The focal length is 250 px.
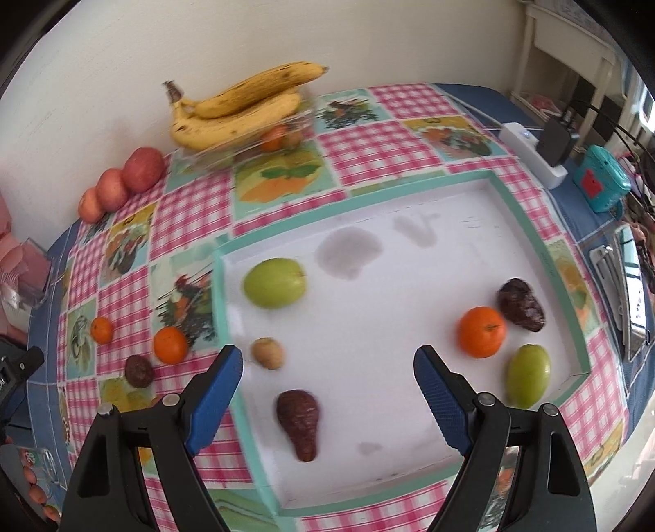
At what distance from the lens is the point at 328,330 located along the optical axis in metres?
0.196

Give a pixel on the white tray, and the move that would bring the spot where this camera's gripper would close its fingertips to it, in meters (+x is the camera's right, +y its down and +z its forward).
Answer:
(529, 232), offset (0.196, -0.084, 0.052)

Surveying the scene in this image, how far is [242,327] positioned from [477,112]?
1.542ft

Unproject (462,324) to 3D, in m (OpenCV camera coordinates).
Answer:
(0.100, 0.031, 0.163)

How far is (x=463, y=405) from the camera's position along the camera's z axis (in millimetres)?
65

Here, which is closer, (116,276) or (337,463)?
(337,463)

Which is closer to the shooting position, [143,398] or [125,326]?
[143,398]

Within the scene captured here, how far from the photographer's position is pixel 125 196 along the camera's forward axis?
12.49 inches

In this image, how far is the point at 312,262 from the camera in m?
0.220

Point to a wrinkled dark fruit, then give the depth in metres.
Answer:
[521, 305], 0.149 metres

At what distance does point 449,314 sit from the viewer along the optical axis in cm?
18.7

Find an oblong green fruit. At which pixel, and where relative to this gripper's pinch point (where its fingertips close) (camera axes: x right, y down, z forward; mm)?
[528,379], offset (146, 35, -1)

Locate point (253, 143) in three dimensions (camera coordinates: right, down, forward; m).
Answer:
(-0.087, -0.163, 0.257)

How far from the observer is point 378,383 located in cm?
17.5

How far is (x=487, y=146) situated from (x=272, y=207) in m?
0.292

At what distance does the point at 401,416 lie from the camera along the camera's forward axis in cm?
16.3

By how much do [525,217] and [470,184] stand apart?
0.069 metres

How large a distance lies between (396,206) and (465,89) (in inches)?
15.77

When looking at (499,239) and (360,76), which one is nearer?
(499,239)

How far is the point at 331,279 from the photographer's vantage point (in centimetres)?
21.2
